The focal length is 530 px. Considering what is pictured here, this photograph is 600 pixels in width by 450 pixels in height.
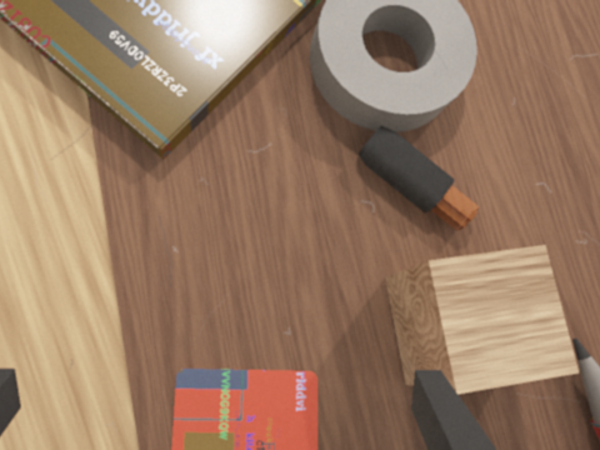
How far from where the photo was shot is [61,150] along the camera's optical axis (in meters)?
0.208

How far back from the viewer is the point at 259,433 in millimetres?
196

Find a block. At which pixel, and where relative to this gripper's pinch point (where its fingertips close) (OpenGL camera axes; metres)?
[481, 319], offset (0.077, 0.002, -0.072)

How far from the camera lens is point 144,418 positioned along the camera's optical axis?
0.191 metres

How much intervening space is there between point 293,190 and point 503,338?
3.81 inches

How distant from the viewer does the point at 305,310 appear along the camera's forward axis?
0.211m

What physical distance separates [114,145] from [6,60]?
0.192ft

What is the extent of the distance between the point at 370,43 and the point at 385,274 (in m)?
0.106

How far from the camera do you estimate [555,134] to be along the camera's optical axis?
250 mm

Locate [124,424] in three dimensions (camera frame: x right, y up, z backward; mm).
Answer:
(-65, -73, -190)

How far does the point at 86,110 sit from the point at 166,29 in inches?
1.86

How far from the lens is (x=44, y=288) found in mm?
195

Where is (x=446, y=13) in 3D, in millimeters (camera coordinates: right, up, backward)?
(63, 91, -232)

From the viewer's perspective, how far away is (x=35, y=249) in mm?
198

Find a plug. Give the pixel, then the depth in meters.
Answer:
[416, 178], 0.218 meters

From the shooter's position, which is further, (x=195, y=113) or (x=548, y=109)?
(x=548, y=109)

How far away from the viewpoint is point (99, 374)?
192 mm
